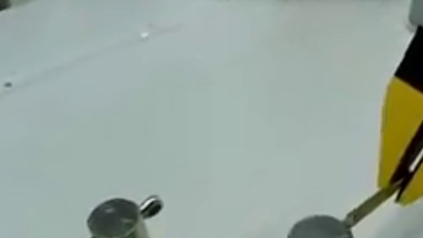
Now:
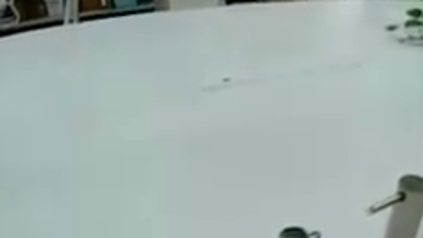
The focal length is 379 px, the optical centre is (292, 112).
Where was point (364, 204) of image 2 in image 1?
hidden
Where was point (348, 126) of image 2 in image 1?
[129, 112]
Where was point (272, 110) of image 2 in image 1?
[46, 112]
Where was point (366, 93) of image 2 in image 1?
[162, 64]
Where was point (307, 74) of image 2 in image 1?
[100, 55]
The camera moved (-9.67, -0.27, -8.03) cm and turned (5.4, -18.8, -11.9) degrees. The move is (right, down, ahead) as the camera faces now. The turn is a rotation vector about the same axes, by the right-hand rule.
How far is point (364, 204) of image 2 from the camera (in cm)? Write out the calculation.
In image 1: hidden, so can't triangulate
Estimated depth ≈ 28.6 cm
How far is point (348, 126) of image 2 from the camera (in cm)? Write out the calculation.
In image 1: (129, 112)
Lens distortion: too large to triangulate
Estimated depth ≈ 41.0 cm
